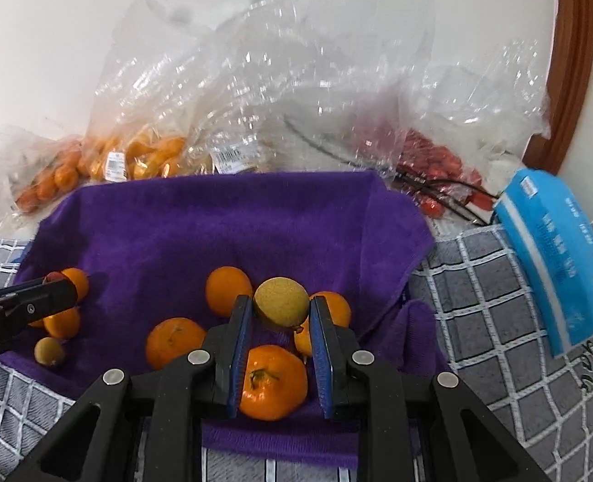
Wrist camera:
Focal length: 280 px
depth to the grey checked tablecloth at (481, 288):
0.19 m
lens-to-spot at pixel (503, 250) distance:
0.20 m
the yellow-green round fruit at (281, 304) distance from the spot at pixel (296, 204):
0.14 m
